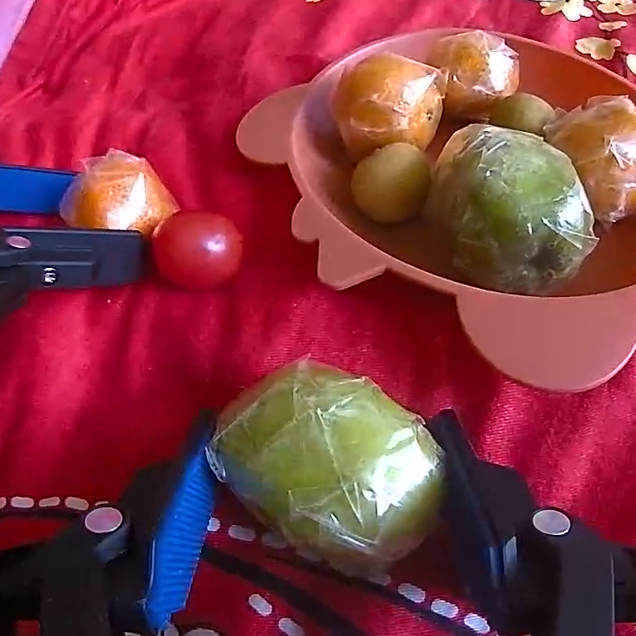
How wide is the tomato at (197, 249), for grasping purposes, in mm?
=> Just about 30 mm.
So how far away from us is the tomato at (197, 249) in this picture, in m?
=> Its depth is about 0.153 m.
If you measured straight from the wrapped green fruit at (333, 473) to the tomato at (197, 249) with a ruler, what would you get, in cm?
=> That's roughly 8.8 cm.
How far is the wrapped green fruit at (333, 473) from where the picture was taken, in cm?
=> I'd estimate 8.9 cm.
